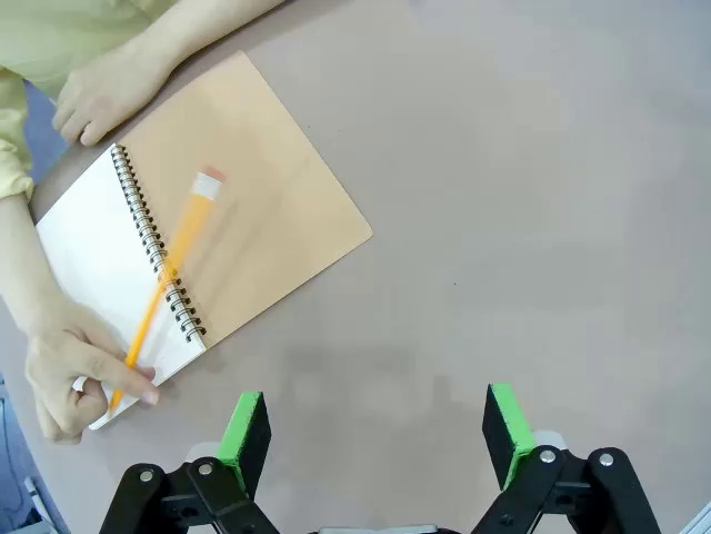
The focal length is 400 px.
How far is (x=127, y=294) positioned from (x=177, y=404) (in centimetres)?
9.4

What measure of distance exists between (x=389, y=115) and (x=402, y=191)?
6.0cm

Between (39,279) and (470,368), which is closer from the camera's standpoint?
(470,368)

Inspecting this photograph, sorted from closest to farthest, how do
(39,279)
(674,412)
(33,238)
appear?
1. (674,412)
2. (39,279)
3. (33,238)

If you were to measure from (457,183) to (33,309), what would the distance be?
12.83 inches

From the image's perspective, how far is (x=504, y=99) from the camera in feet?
0.852

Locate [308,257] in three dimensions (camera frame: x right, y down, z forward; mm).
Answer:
(-30, -9, 264)

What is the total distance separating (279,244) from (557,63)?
25.4 cm

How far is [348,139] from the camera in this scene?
273 millimetres

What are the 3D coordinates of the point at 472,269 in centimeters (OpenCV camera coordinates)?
(7.4, -0.1, 24.5)

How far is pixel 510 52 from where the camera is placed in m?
0.265

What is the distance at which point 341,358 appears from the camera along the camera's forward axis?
25.0 cm

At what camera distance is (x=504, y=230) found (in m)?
0.246

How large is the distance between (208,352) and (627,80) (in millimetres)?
386

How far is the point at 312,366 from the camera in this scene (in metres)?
0.252

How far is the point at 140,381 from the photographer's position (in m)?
0.243

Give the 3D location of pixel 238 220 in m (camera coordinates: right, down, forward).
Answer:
(-0.083, -0.036, 0.277)

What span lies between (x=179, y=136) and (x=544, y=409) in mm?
340

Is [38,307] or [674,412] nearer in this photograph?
[674,412]

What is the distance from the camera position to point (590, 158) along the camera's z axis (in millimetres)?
243

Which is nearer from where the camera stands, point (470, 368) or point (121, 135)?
point (470, 368)

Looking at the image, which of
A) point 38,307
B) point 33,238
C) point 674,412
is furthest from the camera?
point 33,238

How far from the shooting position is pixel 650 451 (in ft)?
0.666
